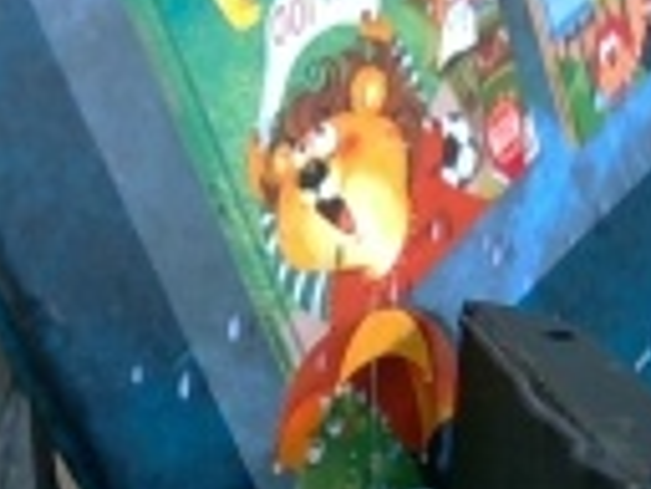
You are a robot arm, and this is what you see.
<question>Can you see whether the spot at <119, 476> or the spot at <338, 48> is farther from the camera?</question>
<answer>The spot at <338, 48> is more distant.</answer>
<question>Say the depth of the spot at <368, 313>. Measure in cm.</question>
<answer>Looks like 10.5 centimeters.</answer>
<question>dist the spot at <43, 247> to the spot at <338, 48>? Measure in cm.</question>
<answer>Approximately 3.9 centimeters.</answer>
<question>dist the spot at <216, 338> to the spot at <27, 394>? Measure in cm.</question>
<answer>About 1.7 centimeters apart.</answer>
